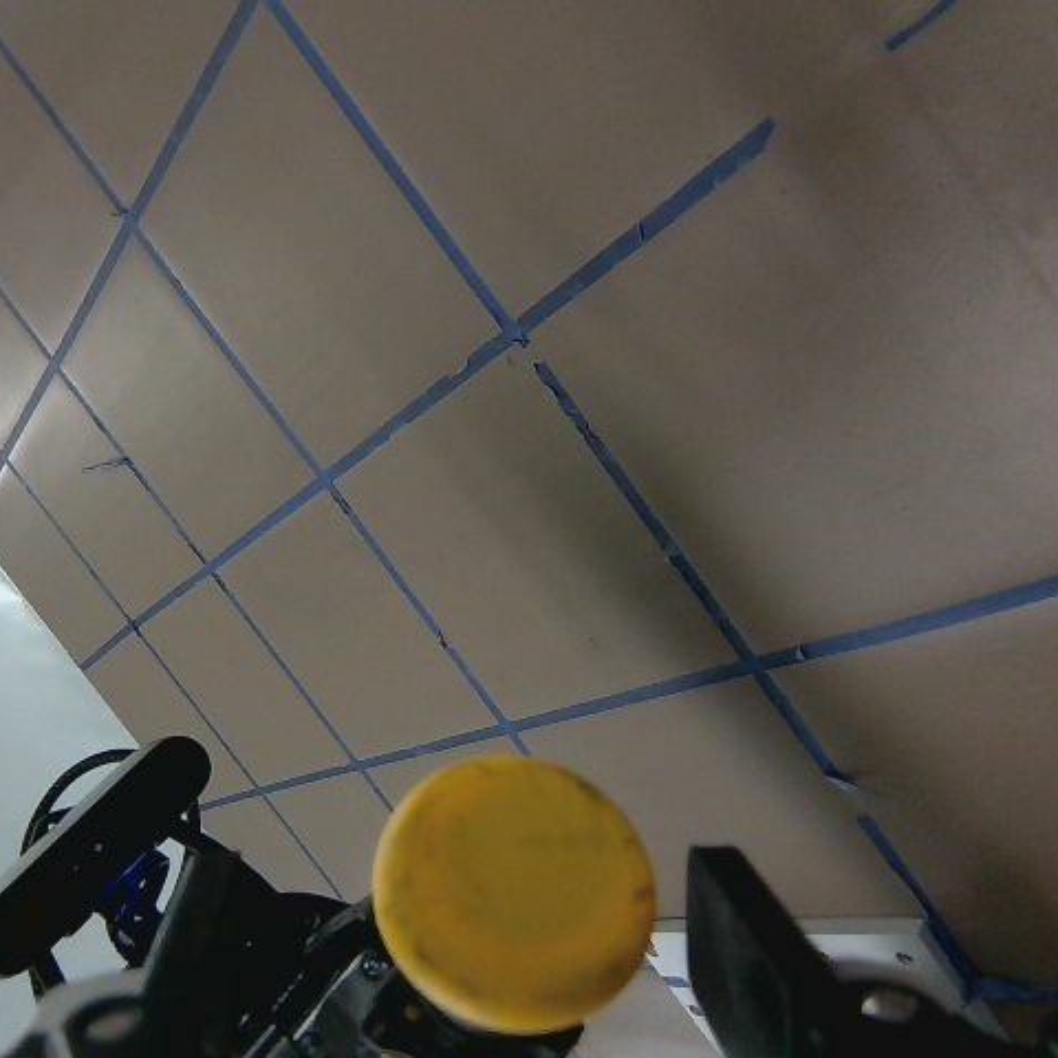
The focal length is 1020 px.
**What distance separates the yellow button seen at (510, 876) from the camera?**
Roughly 14.2cm.

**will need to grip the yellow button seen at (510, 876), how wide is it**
Roughly 3.8cm.

